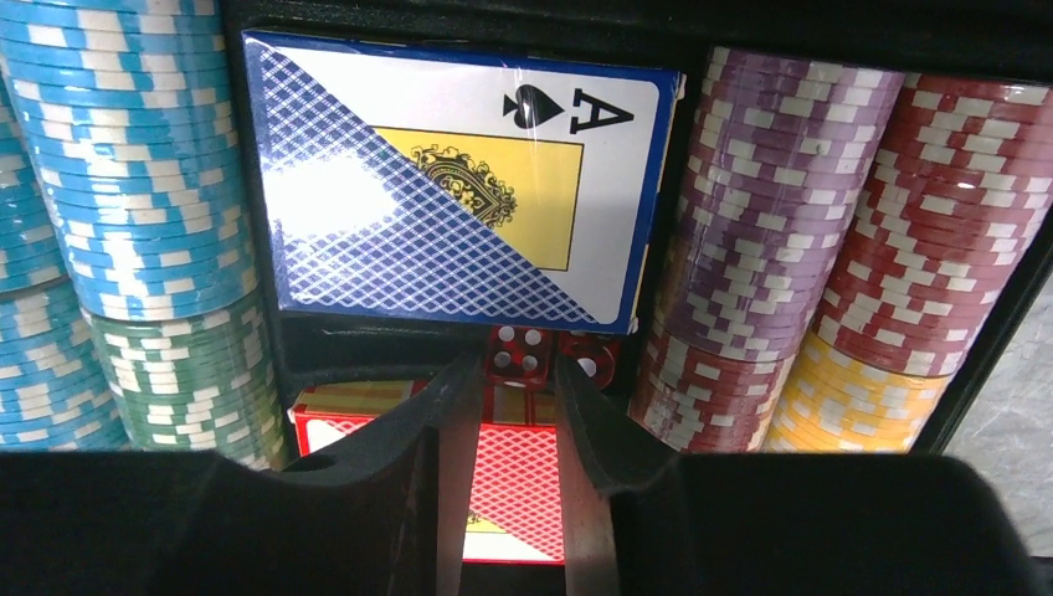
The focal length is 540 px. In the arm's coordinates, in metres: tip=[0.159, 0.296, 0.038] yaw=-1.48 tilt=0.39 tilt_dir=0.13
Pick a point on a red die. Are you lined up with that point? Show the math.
Red die: pixel (518, 348)
Spot straight below the gripper: (516, 352)
Gap right in the image ≈ 0.000 m
Gap up in the image ≈ 0.001 m
Image right, in the arm's axes = (cos(yaw), sin(yaw)) = (cos(-1.48), sin(-1.48)) = (0.091, -0.996)
Image up, in the arm's axes = (-sin(yaw), cos(yaw)) = (0.996, 0.091)
Move = gap right × image right + gap up × image up = 0.000 × (0.091, -0.996) + 0.001 × (0.996, 0.091) = (0.001, 0.000) m
Target = tip + move = (0.159, 0.296) + (0.001, 0.000) = (0.160, 0.296) m
Distance to move = √(0.001² + 0.000²) = 0.001 m
Lined up (within 0.02 m)? 0.001 < 0.02, so yes
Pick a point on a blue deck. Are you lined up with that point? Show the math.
Blue deck: pixel (436, 186)
Spot straight below the gripper: (516, 352)
Gap right in the image ≈ -0.017 m
Gap up in the image ≈ 0.051 m
Image right, in the arm's axes = (cos(yaw), sin(yaw)) = (cos(-1.48), sin(-1.48)) = (0.091, -0.996)
Image up, in the arm's axes = (-sin(yaw), cos(yaw)) = (0.996, 0.091)
Move = gap right × image right + gap up × image up = -0.017 × (0.091, -0.996) + 0.051 × (0.996, 0.091) = (0.049, 0.022) m
Target = tip + move = (0.159, 0.296) + (0.049, 0.022) = (0.208, 0.318) m
Distance to move = √(0.049² + 0.022²) = 0.054 m
Lined up (within 0.02 m)? 0.054 ≥ 0.02, so no
